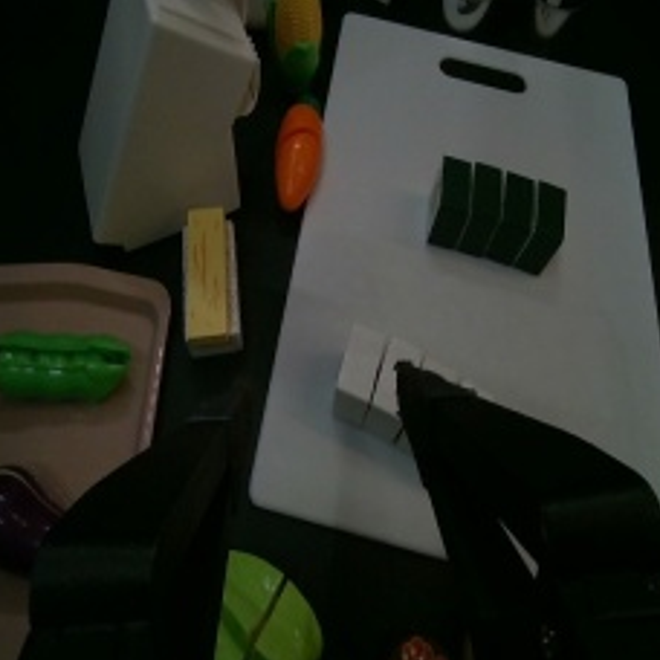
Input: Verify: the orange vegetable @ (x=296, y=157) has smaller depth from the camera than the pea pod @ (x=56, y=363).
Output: no
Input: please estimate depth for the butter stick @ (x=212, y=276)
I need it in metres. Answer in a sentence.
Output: In this image, the depth of the butter stick @ (x=212, y=276) is roughly 0.309 m.
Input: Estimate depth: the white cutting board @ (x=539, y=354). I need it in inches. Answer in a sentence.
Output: Looking through the camera, the white cutting board @ (x=539, y=354) is about 13.4 in away.
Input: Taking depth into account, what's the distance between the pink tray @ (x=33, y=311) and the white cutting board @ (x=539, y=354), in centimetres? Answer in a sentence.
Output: The vector from the pink tray @ (x=33, y=311) to the white cutting board @ (x=539, y=354) has a length of 37.6 cm.
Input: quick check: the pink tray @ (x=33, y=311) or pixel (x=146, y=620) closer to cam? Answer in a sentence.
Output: Between the pink tray @ (x=33, y=311) and pixel (x=146, y=620), the one closer to the camera is pixel (x=146, y=620).
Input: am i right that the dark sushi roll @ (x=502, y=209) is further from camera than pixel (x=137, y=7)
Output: yes
